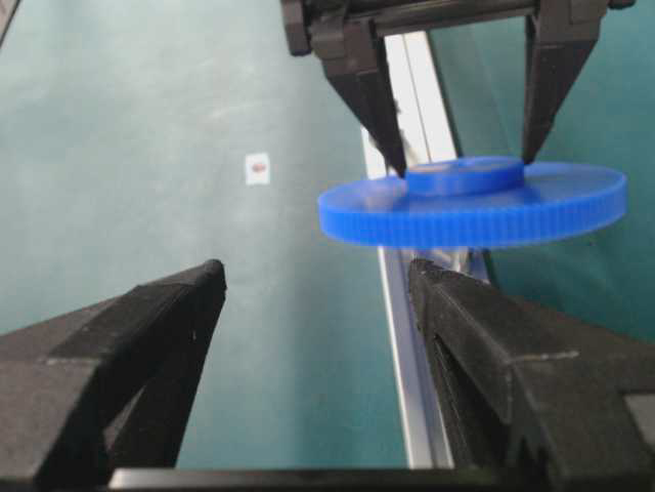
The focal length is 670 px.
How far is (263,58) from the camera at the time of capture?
56.1 cm

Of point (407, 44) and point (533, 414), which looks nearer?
point (533, 414)

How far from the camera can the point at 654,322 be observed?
1.211 feet

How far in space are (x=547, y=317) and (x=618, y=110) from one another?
0.416 meters

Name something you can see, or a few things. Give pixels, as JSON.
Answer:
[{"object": "large gear", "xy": [471, 210]}]

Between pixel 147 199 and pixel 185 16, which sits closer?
pixel 147 199

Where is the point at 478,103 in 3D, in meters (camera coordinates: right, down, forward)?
(0.115, -0.113, 0.492)

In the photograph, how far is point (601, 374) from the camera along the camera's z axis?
0.084m

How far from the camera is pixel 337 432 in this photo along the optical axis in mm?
357

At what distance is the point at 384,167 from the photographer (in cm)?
44.7

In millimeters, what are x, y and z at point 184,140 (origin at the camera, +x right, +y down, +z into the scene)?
(-107, -88, 513)

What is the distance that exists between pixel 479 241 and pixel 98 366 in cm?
16.8

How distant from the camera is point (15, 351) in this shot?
0.300ft

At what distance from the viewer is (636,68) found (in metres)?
0.491

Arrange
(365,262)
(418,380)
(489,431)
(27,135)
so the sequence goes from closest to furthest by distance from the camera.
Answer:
1. (489,431)
2. (418,380)
3. (365,262)
4. (27,135)

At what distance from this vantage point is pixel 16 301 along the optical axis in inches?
17.42

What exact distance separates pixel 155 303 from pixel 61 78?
1.762 feet
